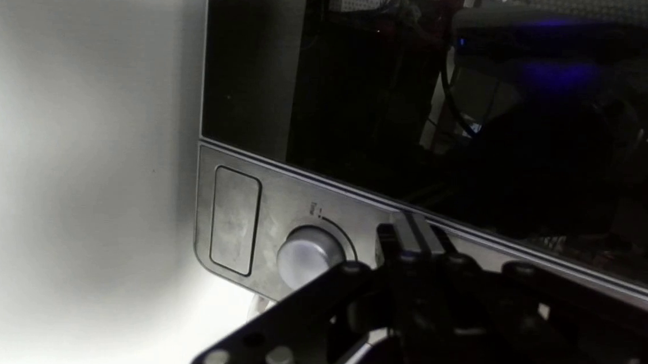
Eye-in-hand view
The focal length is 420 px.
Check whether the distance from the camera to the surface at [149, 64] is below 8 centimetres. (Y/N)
N.
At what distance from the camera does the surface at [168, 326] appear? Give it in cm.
Roughly 27.2 centimetres from the viewpoint.
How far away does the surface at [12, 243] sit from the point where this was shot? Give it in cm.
Depth: 16.0 centimetres.
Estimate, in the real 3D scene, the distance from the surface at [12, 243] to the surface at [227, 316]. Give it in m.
Around 0.212 metres.
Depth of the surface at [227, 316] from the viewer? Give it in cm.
Approximately 34.9 centimetres.
